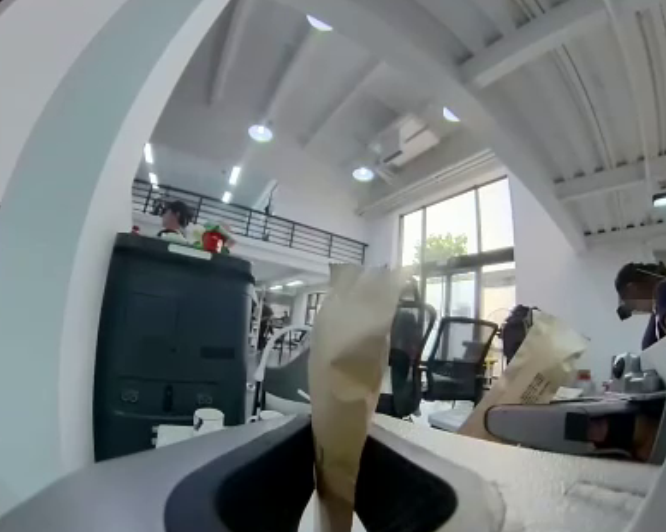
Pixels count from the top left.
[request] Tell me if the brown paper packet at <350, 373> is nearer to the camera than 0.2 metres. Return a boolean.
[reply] true
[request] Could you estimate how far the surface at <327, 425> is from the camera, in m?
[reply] 0.08
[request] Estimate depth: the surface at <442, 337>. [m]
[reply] 1.66
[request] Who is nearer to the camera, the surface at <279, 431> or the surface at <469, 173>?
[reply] surface at <279, 431>
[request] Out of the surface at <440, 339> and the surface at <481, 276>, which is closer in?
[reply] surface at <440, 339>
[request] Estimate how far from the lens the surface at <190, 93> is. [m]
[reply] 4.85
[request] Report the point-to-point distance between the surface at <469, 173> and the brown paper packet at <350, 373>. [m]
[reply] 6.42
